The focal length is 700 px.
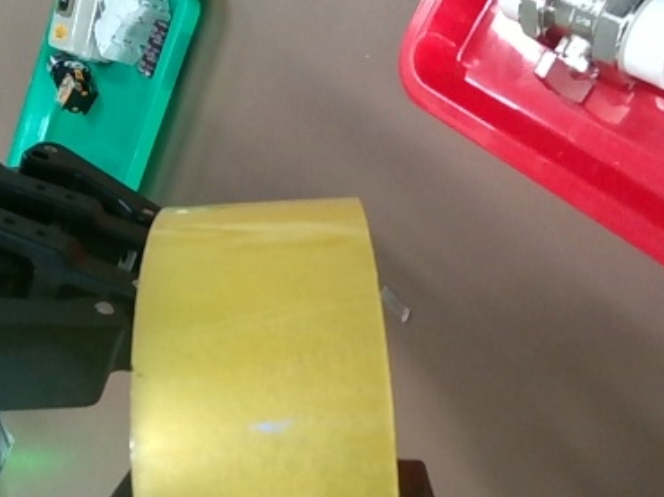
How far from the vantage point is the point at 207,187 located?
0.596 m

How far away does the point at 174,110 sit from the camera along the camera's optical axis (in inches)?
25.11

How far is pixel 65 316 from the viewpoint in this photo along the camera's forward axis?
0.174 metres

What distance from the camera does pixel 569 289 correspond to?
369mm

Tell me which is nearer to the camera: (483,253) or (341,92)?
(483,253)

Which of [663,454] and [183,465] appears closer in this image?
[183,465]

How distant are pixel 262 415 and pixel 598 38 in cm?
27.0

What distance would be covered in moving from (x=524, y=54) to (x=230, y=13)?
295 millimetres

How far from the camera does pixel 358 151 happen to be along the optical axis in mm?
481

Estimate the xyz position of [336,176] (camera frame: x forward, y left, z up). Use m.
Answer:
(0.493, -0.003, 0.051)

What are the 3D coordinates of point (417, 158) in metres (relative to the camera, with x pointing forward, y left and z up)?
(0.445, -0.054, 0.057)

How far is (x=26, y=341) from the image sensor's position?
170 millimetres

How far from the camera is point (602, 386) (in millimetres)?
353

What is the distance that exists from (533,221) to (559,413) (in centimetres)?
10.4

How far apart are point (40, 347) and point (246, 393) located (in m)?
0.075

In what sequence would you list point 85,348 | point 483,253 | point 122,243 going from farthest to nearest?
point 483,253 → point 122,243 → point 85,348

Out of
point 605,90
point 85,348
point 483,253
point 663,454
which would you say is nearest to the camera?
point 85,348

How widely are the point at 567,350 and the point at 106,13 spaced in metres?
0.530

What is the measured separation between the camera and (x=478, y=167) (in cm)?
41.3

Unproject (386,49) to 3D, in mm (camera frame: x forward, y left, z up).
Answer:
(470, -37, 135)

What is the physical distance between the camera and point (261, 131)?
553mm

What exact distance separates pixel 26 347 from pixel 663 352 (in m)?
0.288
